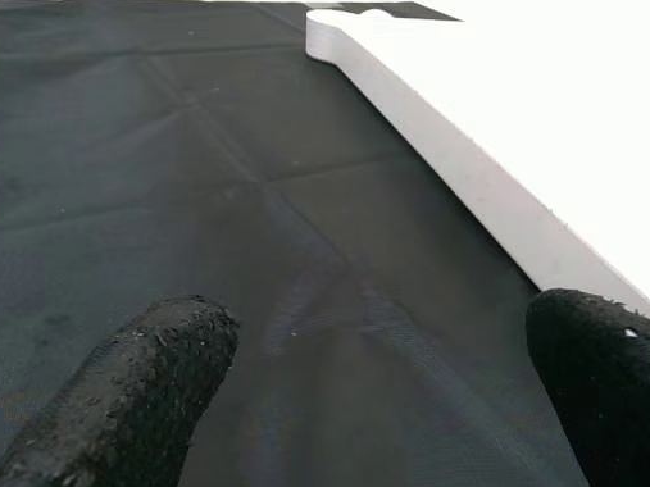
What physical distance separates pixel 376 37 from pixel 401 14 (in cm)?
30.3

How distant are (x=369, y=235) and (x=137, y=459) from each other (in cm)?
24.1

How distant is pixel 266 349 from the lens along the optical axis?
0.218m

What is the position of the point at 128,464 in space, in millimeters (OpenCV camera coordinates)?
(-24, 27, 63)

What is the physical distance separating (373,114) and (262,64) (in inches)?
4.91

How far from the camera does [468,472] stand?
185mm

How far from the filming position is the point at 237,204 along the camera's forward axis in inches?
11.92

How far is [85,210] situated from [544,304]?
0.246 m

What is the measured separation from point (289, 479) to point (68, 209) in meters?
0.185

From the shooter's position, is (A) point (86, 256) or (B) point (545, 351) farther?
(A) point (86, 256)

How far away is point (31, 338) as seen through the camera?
0.203 metres

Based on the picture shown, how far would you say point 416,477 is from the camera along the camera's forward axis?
0.593 feet

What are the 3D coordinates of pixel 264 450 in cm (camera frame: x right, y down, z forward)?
(-2.1, 7.3, 18.0)

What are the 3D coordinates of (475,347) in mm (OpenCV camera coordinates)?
(70, 49, 239)

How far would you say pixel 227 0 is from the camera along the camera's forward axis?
661mm

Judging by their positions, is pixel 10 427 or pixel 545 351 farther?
pixel 10 427

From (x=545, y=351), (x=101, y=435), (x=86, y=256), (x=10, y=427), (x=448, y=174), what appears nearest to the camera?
(x=101, y=435)

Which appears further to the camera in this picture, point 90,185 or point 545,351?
point 90,185

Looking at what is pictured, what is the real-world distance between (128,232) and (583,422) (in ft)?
0.771

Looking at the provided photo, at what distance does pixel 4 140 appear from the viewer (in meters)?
0.316

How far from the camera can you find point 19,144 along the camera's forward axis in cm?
31.5

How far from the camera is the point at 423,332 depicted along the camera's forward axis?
24.2cm

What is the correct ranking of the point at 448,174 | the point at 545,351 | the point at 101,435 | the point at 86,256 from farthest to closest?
the point at 448,174 > the point at 86,256 > the point at 545,351 > the point at 101,435
